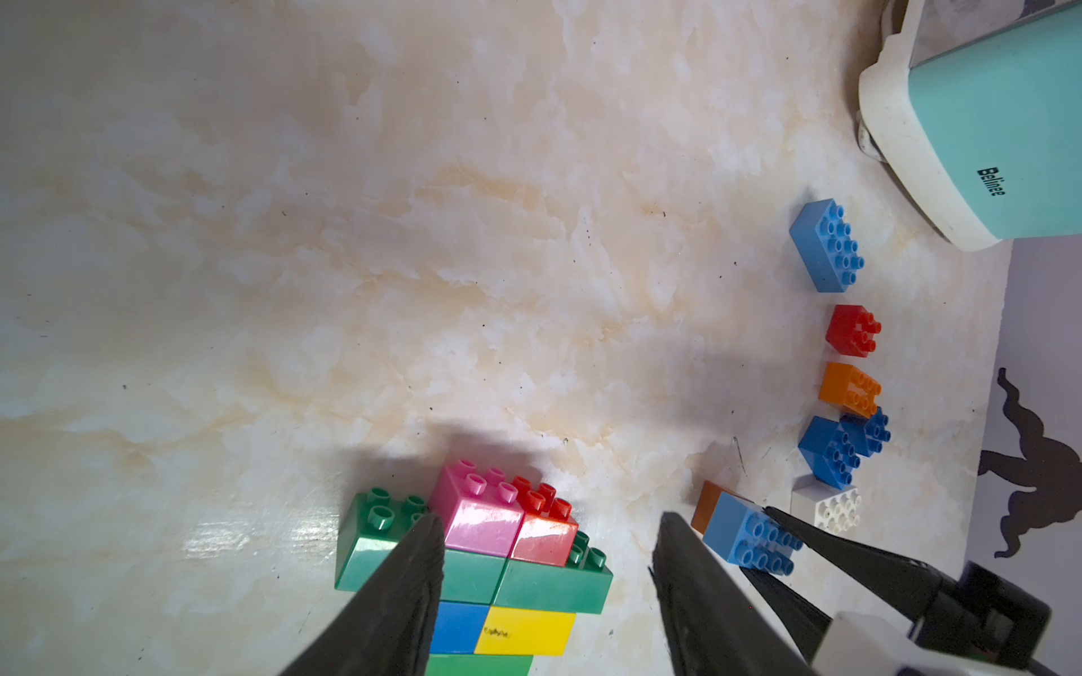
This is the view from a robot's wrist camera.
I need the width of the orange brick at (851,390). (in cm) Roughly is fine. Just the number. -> 5
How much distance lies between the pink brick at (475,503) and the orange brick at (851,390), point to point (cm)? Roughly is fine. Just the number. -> 32
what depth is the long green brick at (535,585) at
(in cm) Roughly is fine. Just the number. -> 17
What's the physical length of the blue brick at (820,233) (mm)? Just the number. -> 70
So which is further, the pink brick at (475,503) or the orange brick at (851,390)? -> orange brick
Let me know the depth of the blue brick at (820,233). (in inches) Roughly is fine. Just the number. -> 11
